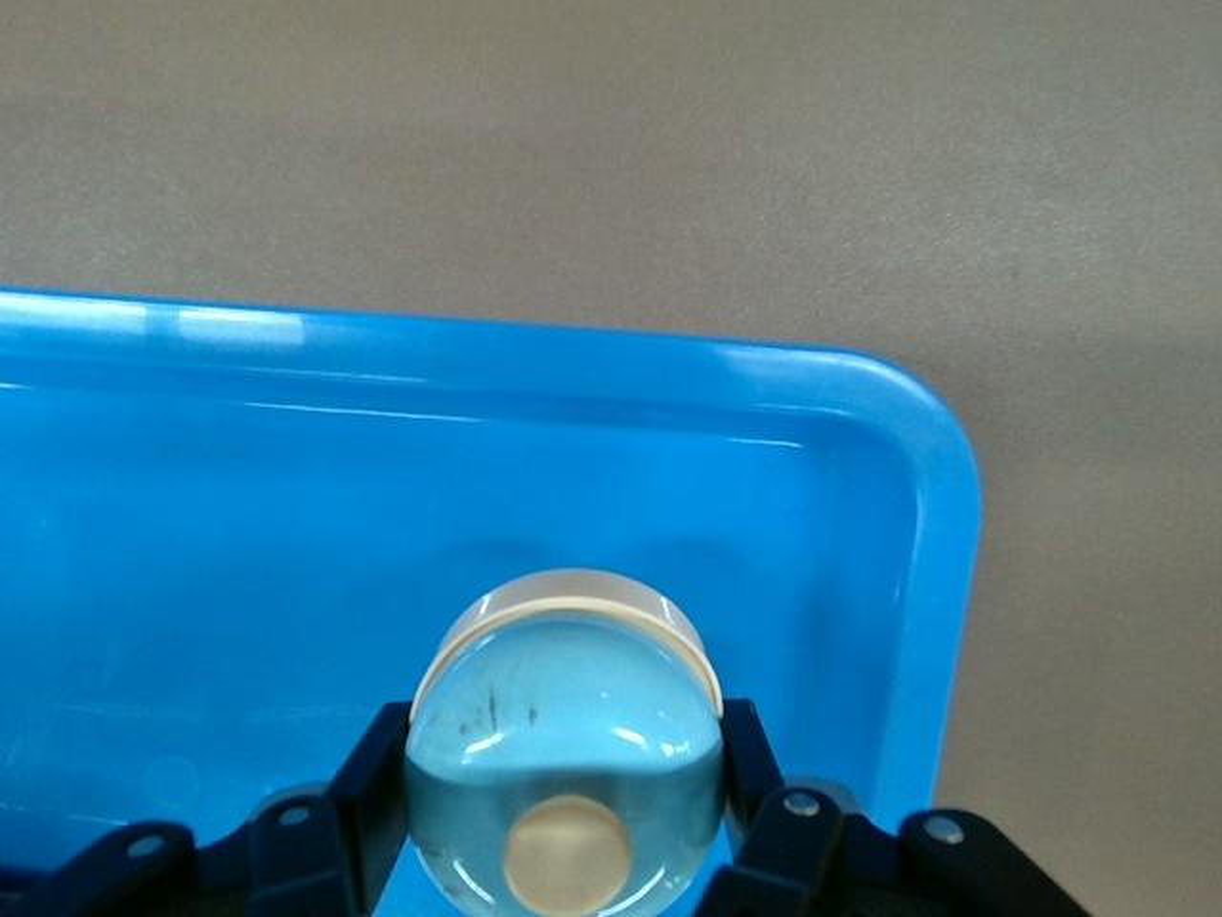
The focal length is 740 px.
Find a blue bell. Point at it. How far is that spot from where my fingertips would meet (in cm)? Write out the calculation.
Where the fingertips would meet: pixel (566, 730), depth ≈ 16.4 cm
Blue bell: pixel (564, 747), depth ≈ 11.6 cm
Forward = object depth - fingertip depth = 11.6 - 16.4 = -4.8 cm
Right of the fingertips ≈ 0.3 cm
Down from the fingertips ≈ -1.5 cm
Total distance = √(forward² + right² + down²) = √((-4.8)² + 0.3² + (-1.5)²) = 5.0 cm
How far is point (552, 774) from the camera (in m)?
0.115
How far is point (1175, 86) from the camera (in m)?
0.172
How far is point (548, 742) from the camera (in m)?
0.116
